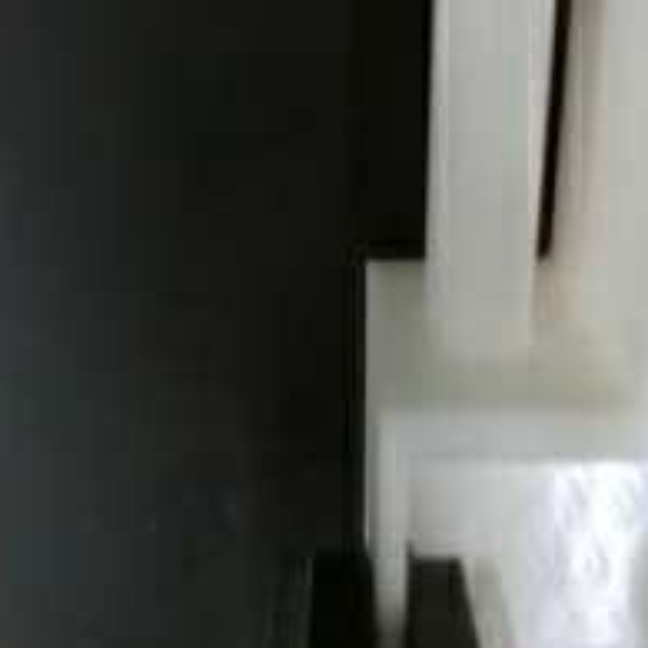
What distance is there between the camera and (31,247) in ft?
0.325

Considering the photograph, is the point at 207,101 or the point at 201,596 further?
the point at 201,596

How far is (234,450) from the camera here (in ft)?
0.353

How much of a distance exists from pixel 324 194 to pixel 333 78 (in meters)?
0.012

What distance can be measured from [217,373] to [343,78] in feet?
0.132

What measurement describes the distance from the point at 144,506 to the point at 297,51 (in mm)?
61

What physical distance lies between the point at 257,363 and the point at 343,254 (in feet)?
0.069

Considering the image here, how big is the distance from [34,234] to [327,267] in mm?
53

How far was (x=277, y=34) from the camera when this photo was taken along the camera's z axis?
90 millimetres

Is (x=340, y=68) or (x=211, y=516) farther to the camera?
(x=211, y=516)

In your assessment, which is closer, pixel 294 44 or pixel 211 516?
pixel 294 44

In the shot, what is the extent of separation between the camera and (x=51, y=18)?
9.0 centimetres

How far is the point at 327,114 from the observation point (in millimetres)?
93

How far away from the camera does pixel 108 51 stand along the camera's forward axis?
0.091m

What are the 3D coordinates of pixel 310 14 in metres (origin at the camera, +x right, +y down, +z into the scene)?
(-0.002, -0.030, 0.089)

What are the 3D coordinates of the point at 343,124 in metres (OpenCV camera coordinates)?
(0.004, -0.020, 0.093)

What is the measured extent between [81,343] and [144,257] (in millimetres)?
16

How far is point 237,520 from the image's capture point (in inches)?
4.38

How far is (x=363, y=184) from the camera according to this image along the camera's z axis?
9.6 cm

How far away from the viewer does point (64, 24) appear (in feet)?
0.297

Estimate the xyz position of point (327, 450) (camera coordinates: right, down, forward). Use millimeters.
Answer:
(1, 15, 108)
